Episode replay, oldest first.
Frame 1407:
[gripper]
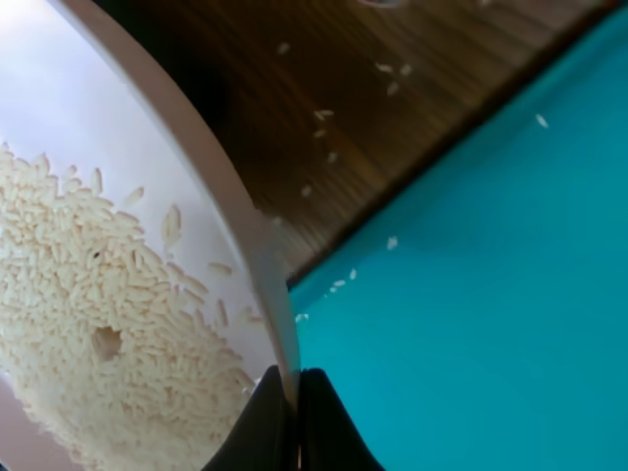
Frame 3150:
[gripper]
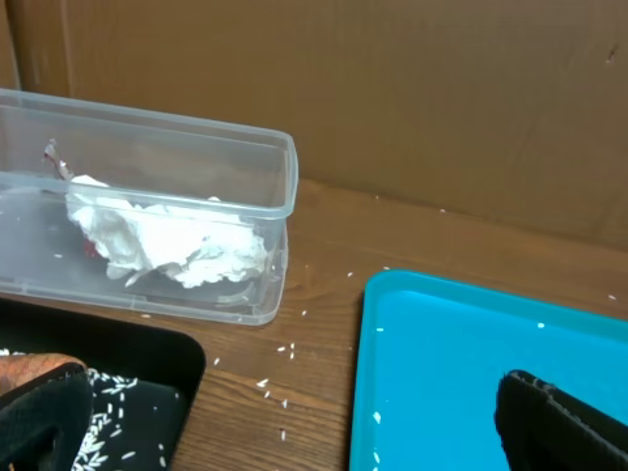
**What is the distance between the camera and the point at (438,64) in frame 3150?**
about 20.9 inches

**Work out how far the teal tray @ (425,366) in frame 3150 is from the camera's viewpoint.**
about 13.2 inches

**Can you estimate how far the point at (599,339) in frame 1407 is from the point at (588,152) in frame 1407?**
about 3.8 inches

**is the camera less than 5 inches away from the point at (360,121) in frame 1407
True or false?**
false

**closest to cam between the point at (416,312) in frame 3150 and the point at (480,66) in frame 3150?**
the point at (416,312) in frame 3150

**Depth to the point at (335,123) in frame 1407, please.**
about 8.5 inches

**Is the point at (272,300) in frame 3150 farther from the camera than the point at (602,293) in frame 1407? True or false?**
true

